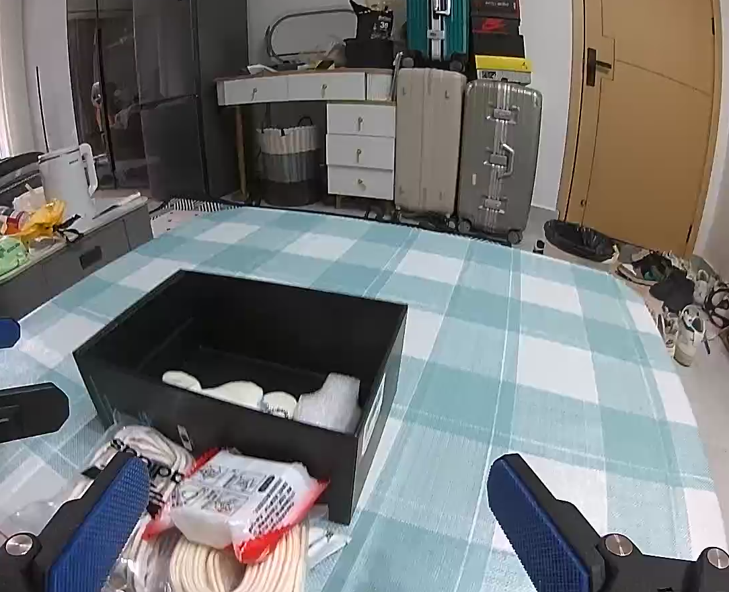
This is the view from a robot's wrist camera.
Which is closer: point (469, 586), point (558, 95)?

point (469, 586)

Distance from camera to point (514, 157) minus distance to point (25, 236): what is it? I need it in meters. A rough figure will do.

0.9 meters

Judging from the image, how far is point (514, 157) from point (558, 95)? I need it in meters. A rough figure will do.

0.7 meters

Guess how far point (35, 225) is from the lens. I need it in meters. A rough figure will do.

0.7 meters

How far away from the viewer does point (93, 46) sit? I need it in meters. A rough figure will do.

2.0 meters

